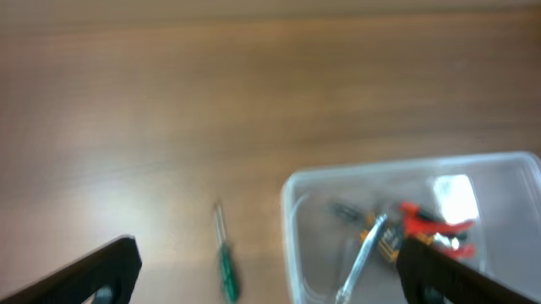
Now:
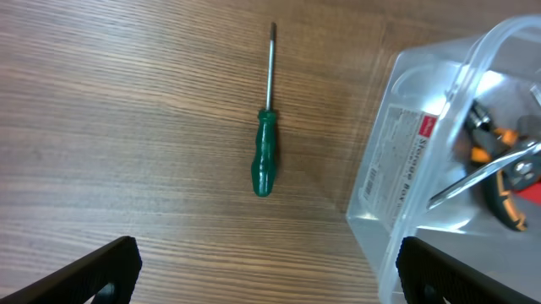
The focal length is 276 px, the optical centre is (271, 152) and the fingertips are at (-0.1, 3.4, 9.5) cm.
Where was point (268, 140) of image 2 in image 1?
[225, 264]
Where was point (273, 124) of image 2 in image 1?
[227, 252]
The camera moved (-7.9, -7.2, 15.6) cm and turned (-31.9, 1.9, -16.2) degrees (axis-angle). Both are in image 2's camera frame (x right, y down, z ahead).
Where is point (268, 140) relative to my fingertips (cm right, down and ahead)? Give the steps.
Same point in image 1: (225, 264)
Lens distortion: small
With the camera's turn undone = (225, 264) rotated by (31.9, -1.9, 16.2) degrees = (211, 89)
Parallax in x = 211 - 268 = -57 px
Pixels from centre = 211 - 271 = -60 px
Depth = (focal length * move right - pixels from centre * move ahead) / parallax = (276 * (-7.9) - (-60) * 15.6) / (-57) = (-2180.4 - (-936)) / (-57) = -1244.4 / (-57) = 21.8 cm
Right of the camera = (x - centre x) * depth / focal length = (268 - 271) * 21.8 / 276 = -0.2 cm
Down from the camera = (y - centre y) * depth / focal length = (140 - 152) * 21.8 / 276 = -0.9 cm
Offset = (right, down, depth) - fingertips = (-0.2, -0.9, 21.8) - (-0.1, 3.4, 9.5) = (-0.1, -4.3, 12.3) cm
Between the fingers? no
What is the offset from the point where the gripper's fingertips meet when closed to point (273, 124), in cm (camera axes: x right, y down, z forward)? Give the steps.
Same point in image 1: (227, 252)
Lens distortion: small
With the camera's turn undone = (227, 252) rotated by (31.9, -1.9, 16.2) degrees = (215, 78)
Parallax in x = 215 - 273 = -58 px
Pixels from centre = 215 - 271 = -56 px
Depth = (focal length * move right - pixels from centre * move ahead) / parallax = (276 * (-7.9) - (-56) * 15.6) / (-58) = (-2180.4 - (-873.6)) / (-58) = -1306.8 / (-58) = 22.5 cm
Right of the camera = (x - centre x) * depth / focal length = (273 - 271) * 22.5 / 276 = 0.2 cm
Down from the camera = (y - centre y) * depth / focal length = (124 - 152) * 22.5 / 276 = -2.3 cm
Offset = (right, down, depth) - fingertips = (0.2, -2.3, 22.5) - (-0.1, 3.4, 9.5) = (0.3, -5.7, 13.0) cm
Between the fingers? no
